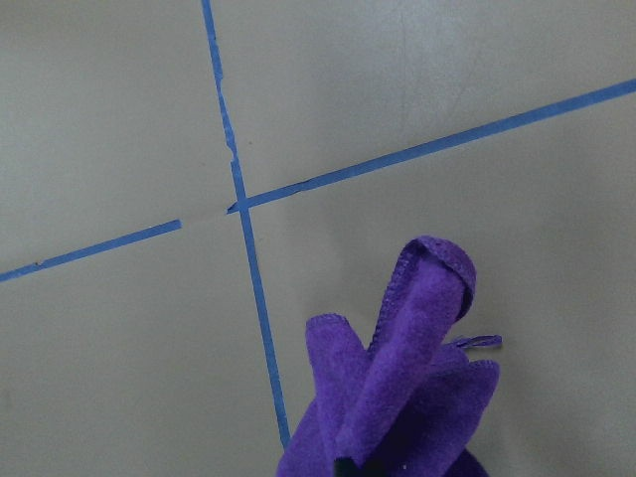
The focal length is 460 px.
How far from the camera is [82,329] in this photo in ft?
1.614

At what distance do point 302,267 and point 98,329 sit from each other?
0.237 meters

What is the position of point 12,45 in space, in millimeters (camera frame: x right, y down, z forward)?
(-377, -236, 561)

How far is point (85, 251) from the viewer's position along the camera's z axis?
50.0cm

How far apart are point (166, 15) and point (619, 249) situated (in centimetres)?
48.4

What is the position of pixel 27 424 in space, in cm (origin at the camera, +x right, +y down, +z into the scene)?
(-32.3, 20.8, 50.5)

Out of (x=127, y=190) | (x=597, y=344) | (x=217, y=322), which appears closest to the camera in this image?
(x=597, y=344)

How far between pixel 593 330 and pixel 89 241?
1.591 ft

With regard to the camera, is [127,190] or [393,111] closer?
[393,111]

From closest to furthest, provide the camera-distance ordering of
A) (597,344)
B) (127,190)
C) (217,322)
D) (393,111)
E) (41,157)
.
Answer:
(597,344)
(393,111)
(217,322)
(127,190)
(41,157)

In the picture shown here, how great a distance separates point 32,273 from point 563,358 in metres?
0.542

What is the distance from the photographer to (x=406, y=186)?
1.307 ft

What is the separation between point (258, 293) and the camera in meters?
0.432

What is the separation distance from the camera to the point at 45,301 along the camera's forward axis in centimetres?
51.2

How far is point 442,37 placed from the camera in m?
0.399

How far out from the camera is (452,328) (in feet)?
1.238

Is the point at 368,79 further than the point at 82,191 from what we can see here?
No

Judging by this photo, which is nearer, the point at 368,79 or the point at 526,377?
the point at 526,377

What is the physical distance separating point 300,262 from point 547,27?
28.5 centimetres

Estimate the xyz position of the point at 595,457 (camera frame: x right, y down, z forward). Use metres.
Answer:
(0.204, 0.163, 0.337)

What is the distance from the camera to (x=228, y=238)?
1.465 ft

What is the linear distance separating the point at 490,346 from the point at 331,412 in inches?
8.44

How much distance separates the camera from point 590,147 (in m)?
0.356
